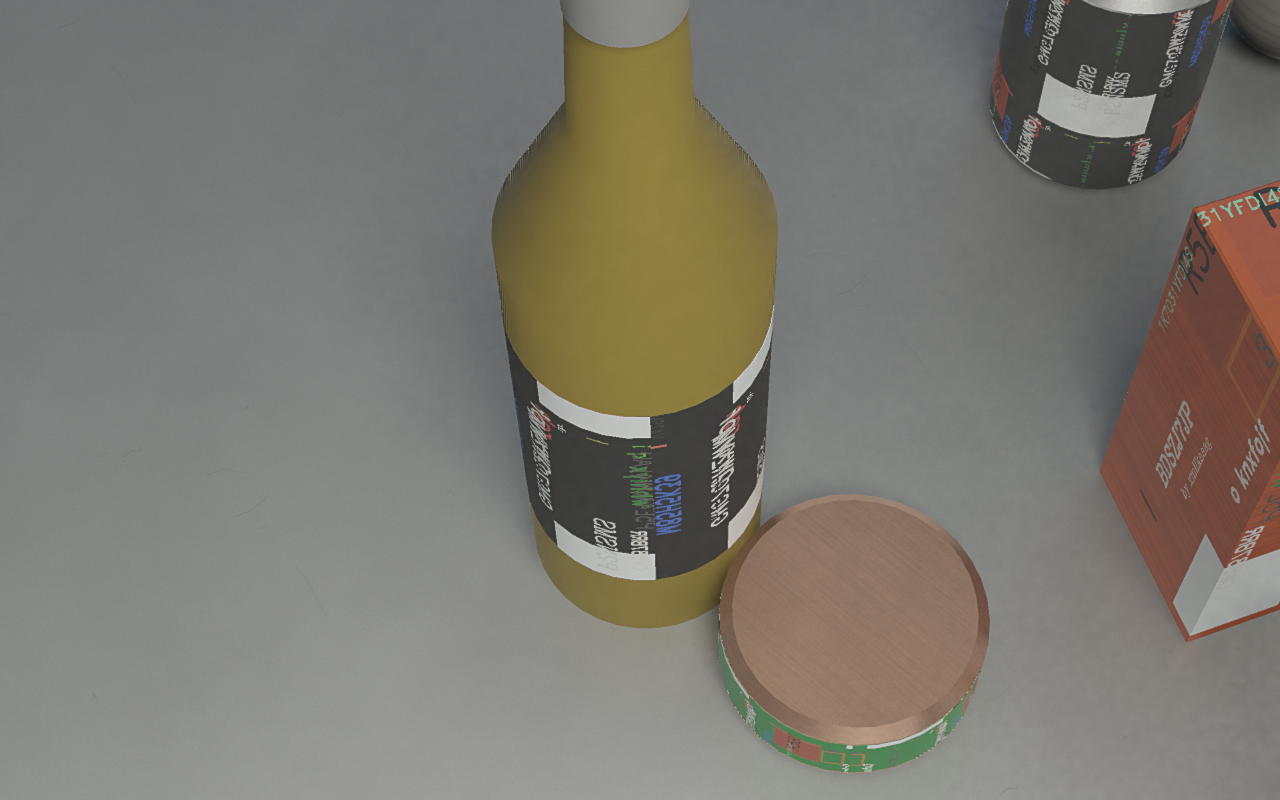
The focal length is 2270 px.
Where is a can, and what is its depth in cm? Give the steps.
Pixel: (852, 633)
Endpoints: (854, 494), (854, 772)
Apparent size = 772 - 494 = 278 px
Actual size ≈ 8.8 cm
Distance from the camera = focal length · actual size / apparent size = 2270 · 8.8 / 278 = 71.9 cm
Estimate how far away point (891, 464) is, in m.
0.774
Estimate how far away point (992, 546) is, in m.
0.759
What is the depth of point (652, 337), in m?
0.581
